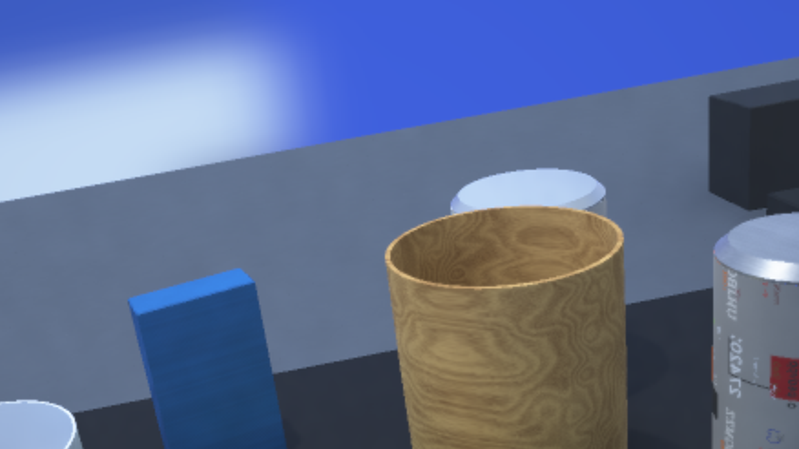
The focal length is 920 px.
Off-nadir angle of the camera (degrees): 72 deg
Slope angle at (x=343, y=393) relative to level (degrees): 0 deg
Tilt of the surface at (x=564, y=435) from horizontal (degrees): 89 deg
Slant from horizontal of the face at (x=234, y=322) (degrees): 90 deg
